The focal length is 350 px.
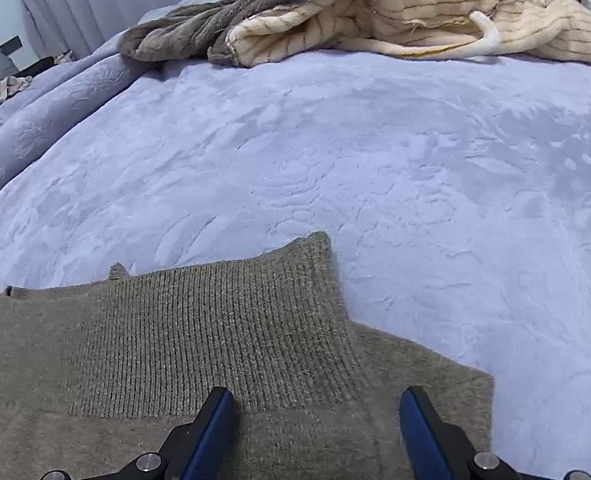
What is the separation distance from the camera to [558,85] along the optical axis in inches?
10.29

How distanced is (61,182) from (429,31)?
419mm

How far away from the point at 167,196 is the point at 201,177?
0.03m

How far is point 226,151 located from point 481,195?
0.17 m

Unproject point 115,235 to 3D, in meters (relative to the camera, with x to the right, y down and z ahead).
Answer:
(-0.124, -0.008, 0.215)

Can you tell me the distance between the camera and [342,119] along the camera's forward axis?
22.3 centimetres

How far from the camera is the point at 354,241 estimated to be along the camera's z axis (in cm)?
16.7

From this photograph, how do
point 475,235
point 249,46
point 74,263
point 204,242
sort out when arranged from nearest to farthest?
point 475,235 → point 204,242 → point 74,263 → point 249,46

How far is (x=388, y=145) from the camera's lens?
20.3 cm

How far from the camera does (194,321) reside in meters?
0.14

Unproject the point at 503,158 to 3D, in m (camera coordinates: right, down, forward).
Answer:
(0.130, -0.059, 0.188)

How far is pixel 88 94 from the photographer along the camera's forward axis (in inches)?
17.02

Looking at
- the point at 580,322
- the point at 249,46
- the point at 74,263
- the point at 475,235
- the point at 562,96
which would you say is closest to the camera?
the point at 580,322

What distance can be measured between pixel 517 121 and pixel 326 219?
0.17 m

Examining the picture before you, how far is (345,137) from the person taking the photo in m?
0.21

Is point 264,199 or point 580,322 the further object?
point 264,199

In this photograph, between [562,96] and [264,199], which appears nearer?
[264,199]

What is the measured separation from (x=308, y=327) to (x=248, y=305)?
0.091 feet

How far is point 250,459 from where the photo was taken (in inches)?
3.99

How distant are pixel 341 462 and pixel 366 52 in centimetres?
38.0

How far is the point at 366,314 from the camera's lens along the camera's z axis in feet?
0.47

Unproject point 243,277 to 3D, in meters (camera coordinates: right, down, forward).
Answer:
(-0.023, 0.016, 0.152)

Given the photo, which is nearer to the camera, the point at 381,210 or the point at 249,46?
the point at 381,210
